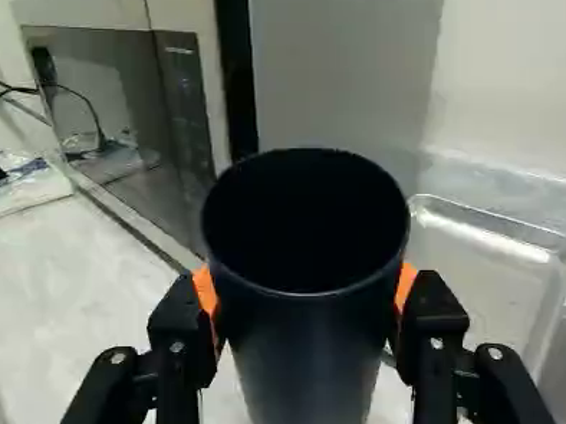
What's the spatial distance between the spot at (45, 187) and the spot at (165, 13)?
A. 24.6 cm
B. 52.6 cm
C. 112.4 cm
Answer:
B
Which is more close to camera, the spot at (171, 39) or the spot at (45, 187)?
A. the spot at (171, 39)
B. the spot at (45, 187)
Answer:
A
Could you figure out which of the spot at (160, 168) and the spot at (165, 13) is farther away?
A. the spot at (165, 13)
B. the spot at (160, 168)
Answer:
B
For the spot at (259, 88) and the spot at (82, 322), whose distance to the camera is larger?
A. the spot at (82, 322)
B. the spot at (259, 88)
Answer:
A
